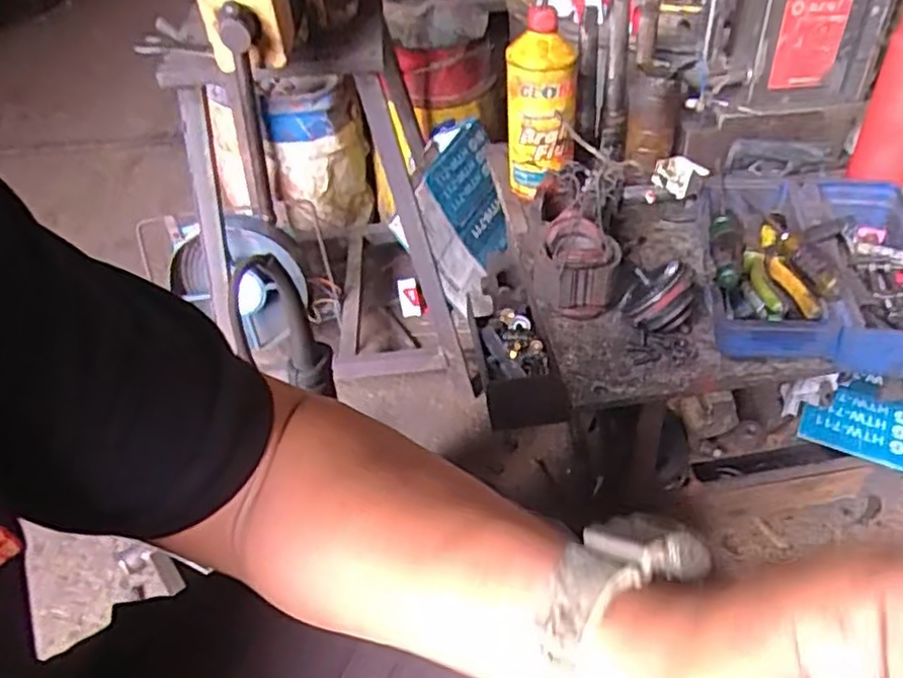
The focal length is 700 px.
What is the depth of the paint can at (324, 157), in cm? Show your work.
Endpoints: (310, 76), (329, 237)
Real span: about 28.5 cm
Span in the image = sqrt((329 - 310)^2 + (237 - 76)^2) = 162 px
Distance = focal length * real span / span in the image = 700 * 28.5 / 162 = 123.1 cm
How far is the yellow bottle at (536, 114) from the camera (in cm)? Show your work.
Endpoints: (534, 4), (534, 198)
Real span: about 23.6 cm
Span in the image = 198 - 4 = 194 px
Distance = focal length * real span / span in the image = 700 * 23.6 / 194 = 85.2 cm
